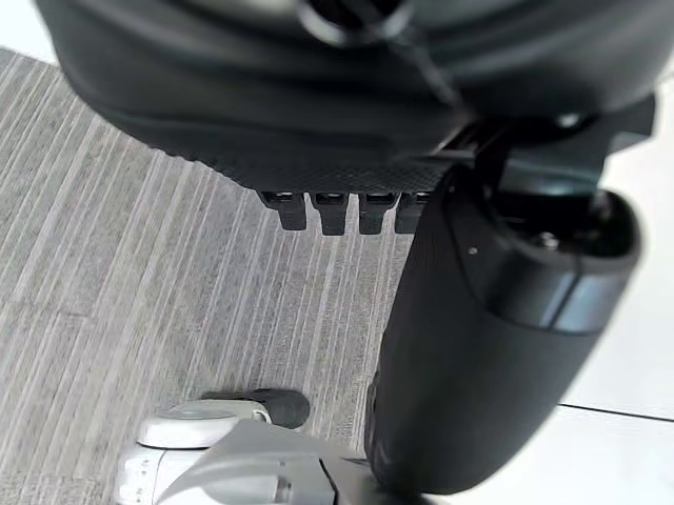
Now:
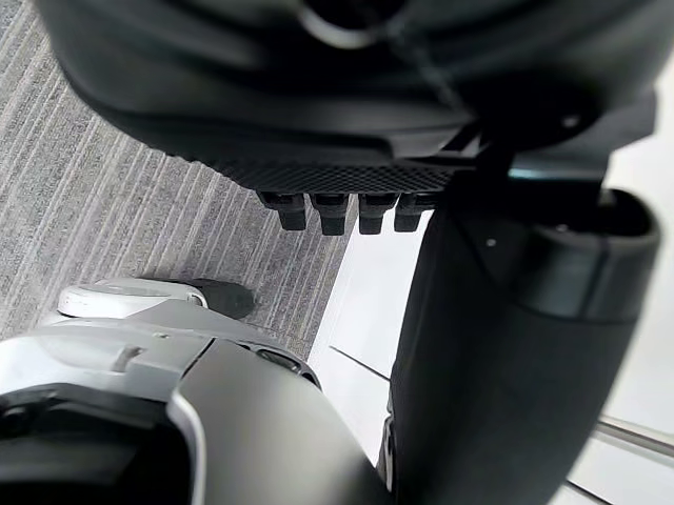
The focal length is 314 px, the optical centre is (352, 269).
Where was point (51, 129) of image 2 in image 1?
[204, 236]
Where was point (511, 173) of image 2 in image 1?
moved
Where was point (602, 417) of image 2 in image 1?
out of view
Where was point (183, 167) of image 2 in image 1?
[308, 251]
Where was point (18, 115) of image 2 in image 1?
[175, 227]
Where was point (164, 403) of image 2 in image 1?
out of view
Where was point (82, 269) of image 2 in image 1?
[243, 353]
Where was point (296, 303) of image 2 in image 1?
hidden
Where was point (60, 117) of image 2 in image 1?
[210, 225]
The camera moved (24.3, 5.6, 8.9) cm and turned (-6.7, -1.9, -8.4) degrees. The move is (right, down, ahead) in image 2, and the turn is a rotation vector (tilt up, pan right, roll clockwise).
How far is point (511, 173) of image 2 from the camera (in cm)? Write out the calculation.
In image 1: it moved, so can't triangulate
Depth ~ 5.3 cm
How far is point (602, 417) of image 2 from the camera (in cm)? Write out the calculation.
In image 1: out of view, so can't triangulate
Depth ~ 14.8 cm
